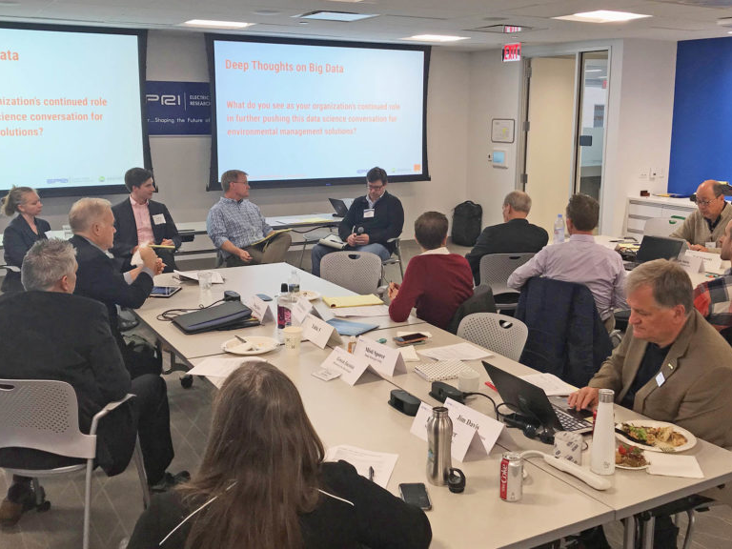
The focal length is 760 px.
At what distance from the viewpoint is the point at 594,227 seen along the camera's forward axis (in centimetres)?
430

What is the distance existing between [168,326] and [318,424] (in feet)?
5.14

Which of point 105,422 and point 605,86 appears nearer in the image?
point 105,422

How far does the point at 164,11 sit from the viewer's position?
6.59 m

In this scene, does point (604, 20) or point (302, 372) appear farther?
point (604, 20)

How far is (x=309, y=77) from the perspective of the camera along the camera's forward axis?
9.37 meters

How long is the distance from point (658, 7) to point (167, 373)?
4.54 metres

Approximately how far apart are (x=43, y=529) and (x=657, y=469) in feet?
8.50

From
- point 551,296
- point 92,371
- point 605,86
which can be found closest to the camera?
point 92,371

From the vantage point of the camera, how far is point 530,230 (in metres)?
5.45

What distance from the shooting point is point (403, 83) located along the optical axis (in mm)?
9973

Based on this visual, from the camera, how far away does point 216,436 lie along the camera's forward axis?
61.7 inches

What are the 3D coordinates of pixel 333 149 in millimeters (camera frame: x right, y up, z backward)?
(-419, 1607, -9734)

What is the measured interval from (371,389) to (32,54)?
6.56 m

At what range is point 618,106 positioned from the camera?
8.55 meters

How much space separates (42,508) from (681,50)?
27.2 feet

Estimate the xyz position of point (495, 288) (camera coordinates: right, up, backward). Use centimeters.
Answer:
(91, -10, -530)

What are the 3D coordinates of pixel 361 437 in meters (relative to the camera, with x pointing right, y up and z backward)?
(-0.01, -0.54, -2.54)

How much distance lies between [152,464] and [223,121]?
6.10 metres

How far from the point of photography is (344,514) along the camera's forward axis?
5.42 ft

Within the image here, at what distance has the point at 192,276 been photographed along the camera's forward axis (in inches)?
197

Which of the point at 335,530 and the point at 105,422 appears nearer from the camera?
the point at 335,530

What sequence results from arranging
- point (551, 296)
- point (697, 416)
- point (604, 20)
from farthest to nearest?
point (604, 20), point (551, 296), point (697, 416)
